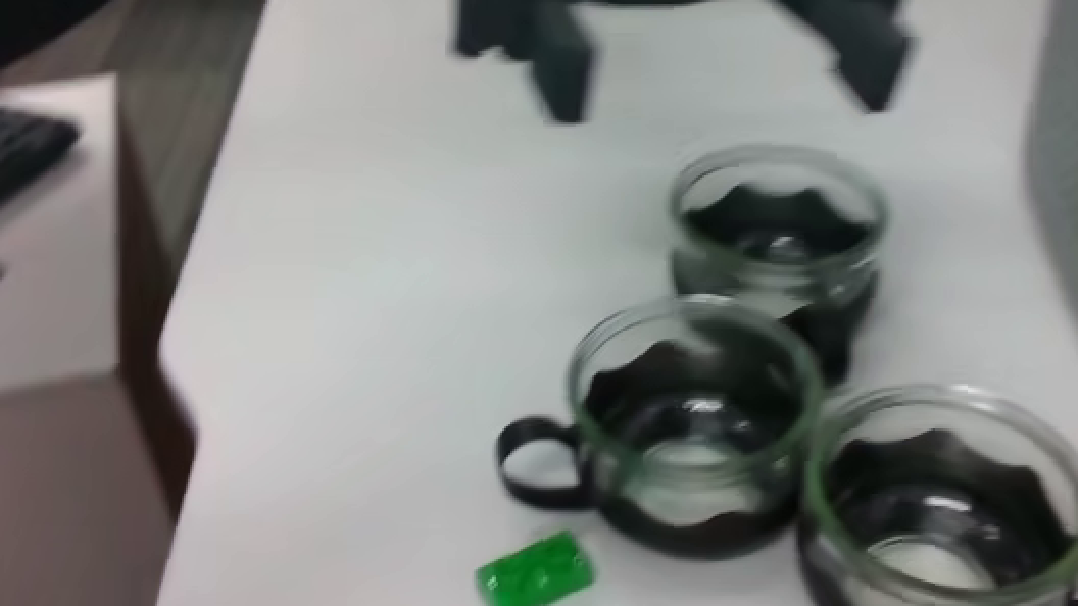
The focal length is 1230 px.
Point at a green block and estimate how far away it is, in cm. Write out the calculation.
Position in the image: (550, 570)
Endpoints: (484, 599), (585, 555)
Size in pixels = √((585 - 484)² + (599 - 555)²) = 110 px
Physical size ≈ 3.2 cm
Depth = focal length × physical size / size in pixels = 1230 × 3.2 / 110 = 35.8 cm
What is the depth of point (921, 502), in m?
0.375
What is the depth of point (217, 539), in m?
0.390
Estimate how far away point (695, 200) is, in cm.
46.2
